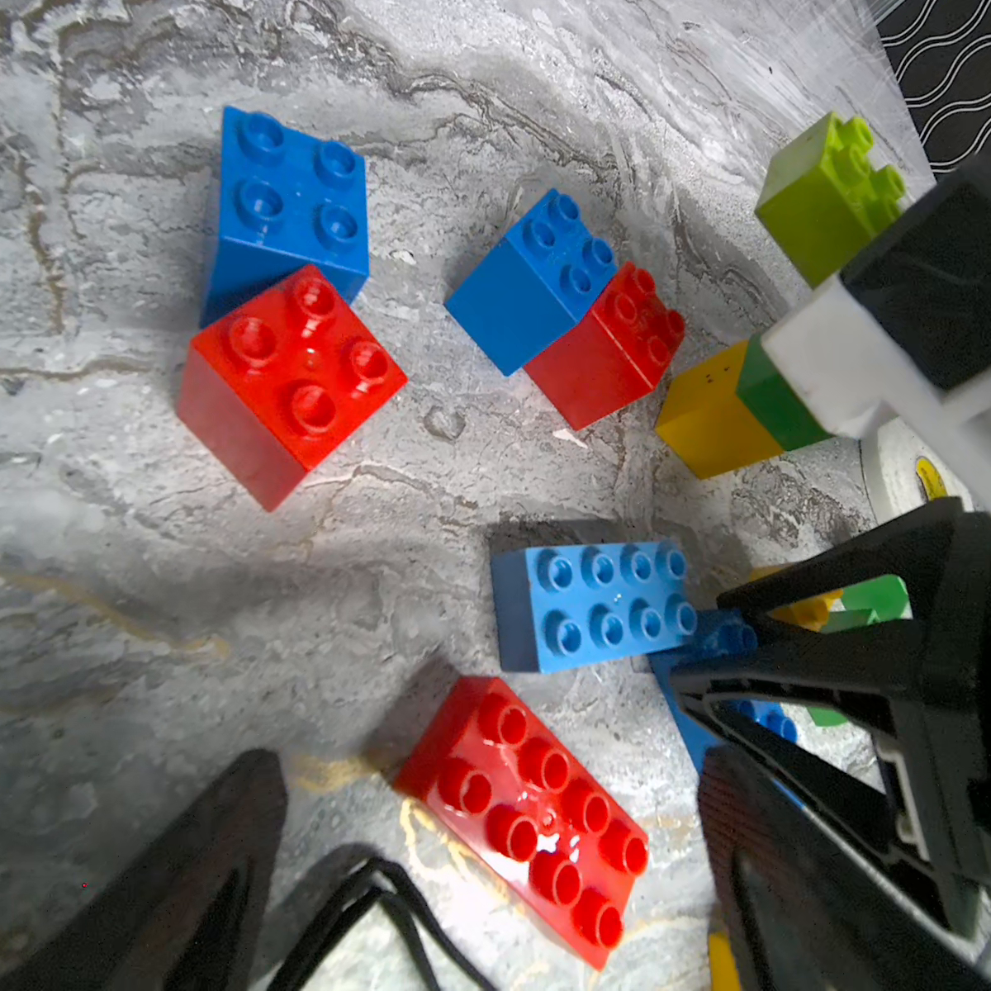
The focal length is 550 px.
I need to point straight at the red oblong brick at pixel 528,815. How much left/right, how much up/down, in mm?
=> Right 8 mm / down 42 mm.
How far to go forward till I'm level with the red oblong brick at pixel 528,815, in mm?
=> 22 mm.
